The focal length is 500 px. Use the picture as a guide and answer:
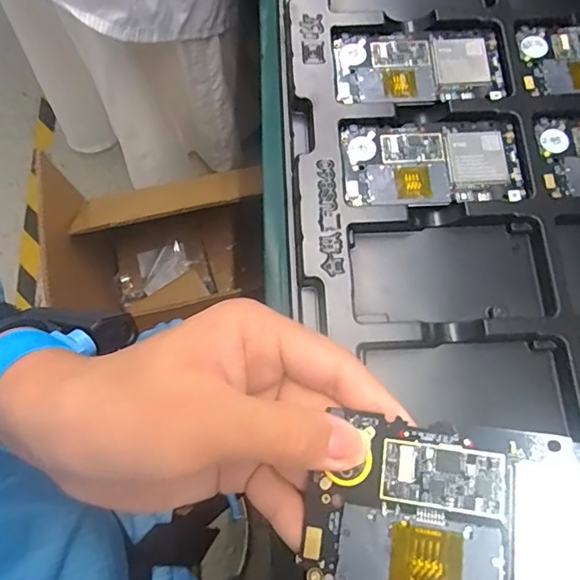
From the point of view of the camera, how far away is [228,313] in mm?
210

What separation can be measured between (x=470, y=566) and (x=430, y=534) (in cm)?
1.6

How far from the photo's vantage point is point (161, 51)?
770 mm

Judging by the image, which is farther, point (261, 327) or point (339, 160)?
point (339, 160)

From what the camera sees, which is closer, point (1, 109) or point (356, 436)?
point (356, 436)

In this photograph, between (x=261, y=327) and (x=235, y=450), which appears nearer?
(x=235, y=450)

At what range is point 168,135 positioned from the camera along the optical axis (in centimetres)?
91.2

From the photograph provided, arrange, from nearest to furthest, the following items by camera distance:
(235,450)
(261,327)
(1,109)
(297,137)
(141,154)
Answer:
(235,450)
(261,327)
(297,137)
(141,154)
(1,109)

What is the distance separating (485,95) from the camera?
0.379 meters

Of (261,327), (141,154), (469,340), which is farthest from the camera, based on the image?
(141,154)

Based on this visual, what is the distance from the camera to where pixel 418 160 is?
36.5cm

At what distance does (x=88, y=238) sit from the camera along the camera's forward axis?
726mm

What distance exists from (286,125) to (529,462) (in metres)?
0.284

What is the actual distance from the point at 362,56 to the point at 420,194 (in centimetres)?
12.4

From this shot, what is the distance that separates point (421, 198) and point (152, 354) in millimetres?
232

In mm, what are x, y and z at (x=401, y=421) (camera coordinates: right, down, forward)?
(45, 53, 202)

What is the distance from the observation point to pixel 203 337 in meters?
0.202

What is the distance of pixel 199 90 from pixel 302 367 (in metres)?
0.759

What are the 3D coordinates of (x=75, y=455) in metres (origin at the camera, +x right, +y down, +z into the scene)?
(-0.081, 0.062, 0.188)

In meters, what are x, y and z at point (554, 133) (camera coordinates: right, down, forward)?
(0.195, -0.115, 0.369)

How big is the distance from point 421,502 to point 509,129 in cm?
29.0

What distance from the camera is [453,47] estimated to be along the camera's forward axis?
1.286 feet

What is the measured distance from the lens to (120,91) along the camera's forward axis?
809 mm
